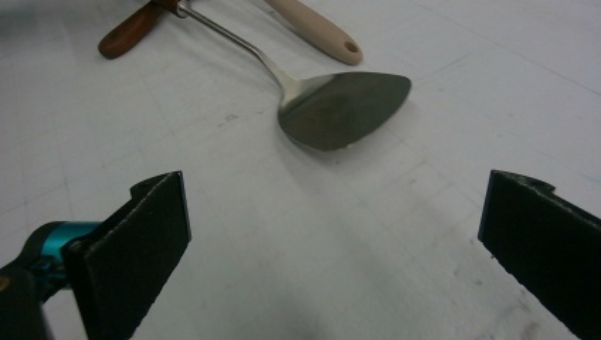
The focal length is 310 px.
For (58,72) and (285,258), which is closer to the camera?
(285,258)

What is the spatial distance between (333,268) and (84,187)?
16.0 centimetres

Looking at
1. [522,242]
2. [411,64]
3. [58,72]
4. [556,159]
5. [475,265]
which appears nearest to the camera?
[522,242]

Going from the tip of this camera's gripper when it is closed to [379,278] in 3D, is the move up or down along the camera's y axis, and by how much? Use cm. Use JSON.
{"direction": "down", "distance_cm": 4.5}

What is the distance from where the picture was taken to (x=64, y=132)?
0.222 meters

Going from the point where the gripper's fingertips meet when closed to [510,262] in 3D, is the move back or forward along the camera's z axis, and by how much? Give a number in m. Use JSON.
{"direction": "back", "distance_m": 0.030}

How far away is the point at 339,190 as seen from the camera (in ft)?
0.572

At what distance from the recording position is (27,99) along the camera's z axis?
0.248 metres

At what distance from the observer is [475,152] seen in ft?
0.598

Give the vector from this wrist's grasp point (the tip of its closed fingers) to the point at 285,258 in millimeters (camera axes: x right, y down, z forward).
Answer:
(-16, 38, 41)

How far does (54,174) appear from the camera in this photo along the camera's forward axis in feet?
0.649

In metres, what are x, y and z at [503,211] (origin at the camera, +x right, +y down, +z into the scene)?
(0.056, 0.012, 0.084)

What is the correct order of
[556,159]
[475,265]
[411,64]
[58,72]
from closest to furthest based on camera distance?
[475,265] < [556,159] < [411,64] < [58,72]

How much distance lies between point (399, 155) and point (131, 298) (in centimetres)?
15.8

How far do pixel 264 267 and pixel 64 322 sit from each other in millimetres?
96

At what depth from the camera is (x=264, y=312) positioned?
5.48 inches

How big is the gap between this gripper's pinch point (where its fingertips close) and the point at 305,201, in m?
0.061

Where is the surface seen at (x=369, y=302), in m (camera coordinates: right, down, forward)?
(0.031, 0.060, 0.138)

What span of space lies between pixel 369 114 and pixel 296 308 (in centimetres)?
11.3

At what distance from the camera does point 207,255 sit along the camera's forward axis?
0.516 feet

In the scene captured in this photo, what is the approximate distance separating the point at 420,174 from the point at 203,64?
193mm

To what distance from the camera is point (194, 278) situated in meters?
0.151

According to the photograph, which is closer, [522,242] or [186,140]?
[522,242]

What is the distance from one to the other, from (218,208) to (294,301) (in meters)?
0.066

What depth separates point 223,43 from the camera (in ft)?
0.902

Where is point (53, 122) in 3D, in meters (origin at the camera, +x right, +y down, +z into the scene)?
(-0.185, -0.035, 0.229)
